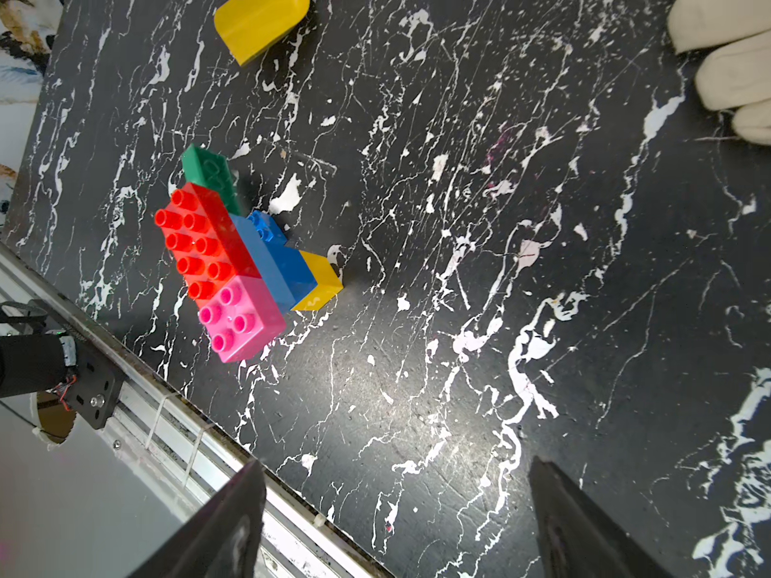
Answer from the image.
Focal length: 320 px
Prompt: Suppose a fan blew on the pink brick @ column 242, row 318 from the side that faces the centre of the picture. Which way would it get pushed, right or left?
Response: left

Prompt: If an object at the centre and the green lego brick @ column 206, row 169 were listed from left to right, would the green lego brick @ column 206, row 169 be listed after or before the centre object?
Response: before

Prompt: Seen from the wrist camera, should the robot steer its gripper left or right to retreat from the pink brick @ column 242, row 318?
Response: right

